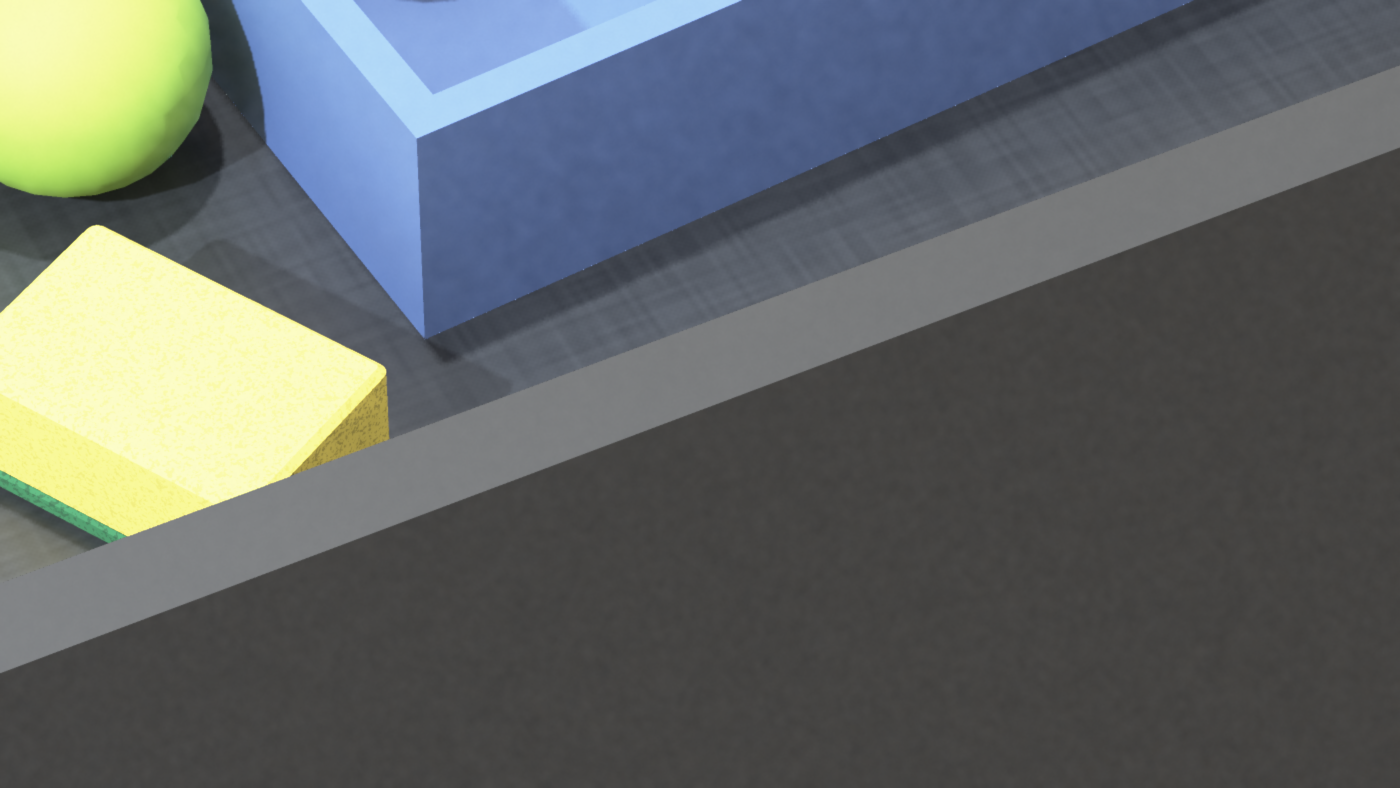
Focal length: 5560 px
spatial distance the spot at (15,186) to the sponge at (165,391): 11 centimeters.
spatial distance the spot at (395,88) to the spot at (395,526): 41 centimeters.
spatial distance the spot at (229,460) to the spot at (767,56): 19 centimeters.
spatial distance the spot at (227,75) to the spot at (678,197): 13 centimeters.
